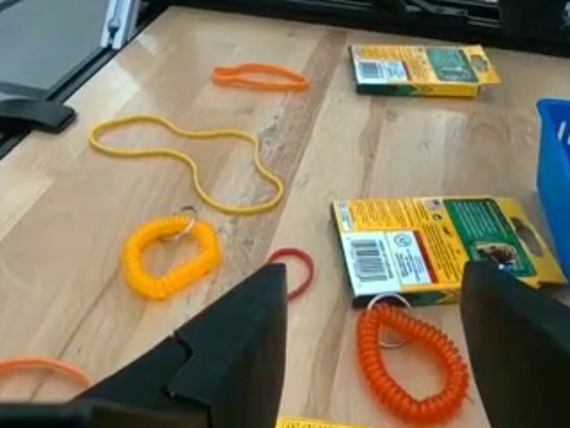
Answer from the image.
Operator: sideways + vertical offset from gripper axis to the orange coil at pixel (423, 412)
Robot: Right: 3.3 centimetres; down: 11.4 centimetres.
